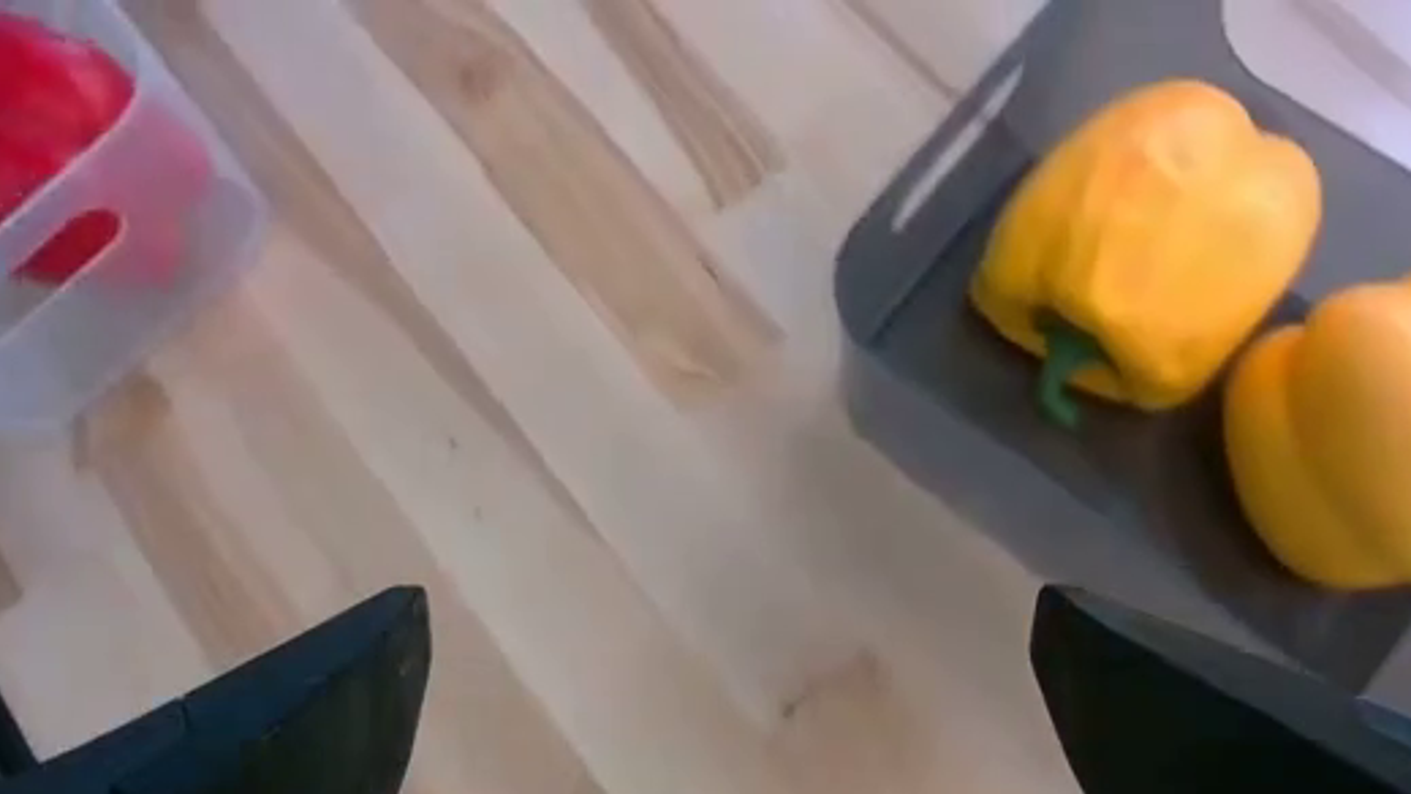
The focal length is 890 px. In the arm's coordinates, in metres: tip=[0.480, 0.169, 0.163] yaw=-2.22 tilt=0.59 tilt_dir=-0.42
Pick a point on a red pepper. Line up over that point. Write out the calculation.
Red pepper: pixel (1, 93)
Spot straight below the gripper: (787, 666)
Gap right in the picture ≈ -0.218 m
Gap up in the picture ≈ 0.157 m
Picture right, in the arm's axes = (cos(yaw), sin(yaw)) = (cos(-2.22), sin(-2.22)) = (-0.605, -0.797)
Picture up, in the arm's axes = (-sin(yaw), cos(yaw)) = (0.797, -0.605)
Move = gap right * picture right + gap up * picture up = -0.218 * (-0.605, -0.797) + 0.157 * (0.797, -0.605) = (0.257, 0.079) m
Target = tip + move = (0.480, 0.169) + (0.257, 0.079) = (0.737, 0.248) m
Length of the move = sqrt(0.257^2 + 0.079^2) = 0.269 m
Lined up before the move (within 0.02 m)? 0.269 >= 0.02, so no
